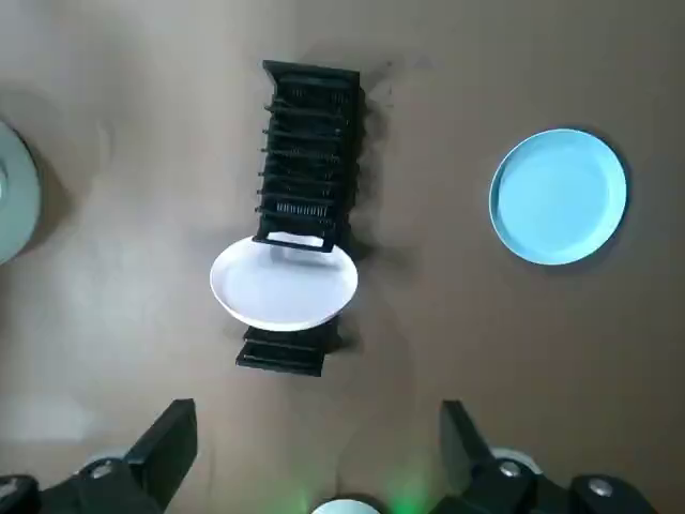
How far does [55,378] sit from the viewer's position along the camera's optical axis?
68.0cm

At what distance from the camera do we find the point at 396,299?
2.049 ft

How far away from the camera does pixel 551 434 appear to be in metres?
0.650

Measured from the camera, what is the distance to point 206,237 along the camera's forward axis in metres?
0.625

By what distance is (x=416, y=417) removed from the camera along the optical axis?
0.657m

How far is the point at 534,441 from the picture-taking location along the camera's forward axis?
65.4cm

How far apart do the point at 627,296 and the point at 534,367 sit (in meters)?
0.170

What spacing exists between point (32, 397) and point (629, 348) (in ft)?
3.145

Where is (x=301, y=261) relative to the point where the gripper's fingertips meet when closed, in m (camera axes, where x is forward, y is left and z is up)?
(0.426, 0.051, 0.050)

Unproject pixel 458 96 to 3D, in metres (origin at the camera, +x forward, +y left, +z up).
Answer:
(0.569, -0.158, 0.223)

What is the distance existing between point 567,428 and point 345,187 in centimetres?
51.2

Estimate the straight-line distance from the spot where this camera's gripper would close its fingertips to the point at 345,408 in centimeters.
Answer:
53.9

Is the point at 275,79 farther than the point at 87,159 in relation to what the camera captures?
No

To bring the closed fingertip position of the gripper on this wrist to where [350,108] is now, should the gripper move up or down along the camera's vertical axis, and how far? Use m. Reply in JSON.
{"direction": "up", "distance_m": 0.255}

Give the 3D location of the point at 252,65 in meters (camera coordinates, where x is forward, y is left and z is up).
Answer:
(0.578, 0.129, 0.271)

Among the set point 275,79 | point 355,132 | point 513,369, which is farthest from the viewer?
point 513,369

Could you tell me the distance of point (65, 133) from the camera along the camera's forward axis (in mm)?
609

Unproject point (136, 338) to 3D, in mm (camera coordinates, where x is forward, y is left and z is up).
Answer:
(661, 332, -128)

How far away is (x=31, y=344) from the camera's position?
67.1 centimetres

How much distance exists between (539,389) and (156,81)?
2.402 feet

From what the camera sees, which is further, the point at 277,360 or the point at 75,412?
the point at 75,412

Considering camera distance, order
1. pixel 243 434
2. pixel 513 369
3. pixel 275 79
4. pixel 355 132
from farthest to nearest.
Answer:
1. pixel 243 434
2. pixel 513 369
3. pixel 355 132
4. pixel 275 79

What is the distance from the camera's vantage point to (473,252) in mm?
605

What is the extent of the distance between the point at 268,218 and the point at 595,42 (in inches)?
19.62

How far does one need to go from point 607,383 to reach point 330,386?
42.7cm

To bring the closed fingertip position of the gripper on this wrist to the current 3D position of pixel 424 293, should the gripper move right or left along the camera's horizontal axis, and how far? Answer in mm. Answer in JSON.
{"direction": "right", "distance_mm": 129}

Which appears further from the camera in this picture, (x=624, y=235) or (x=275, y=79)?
(x=624, y=235)
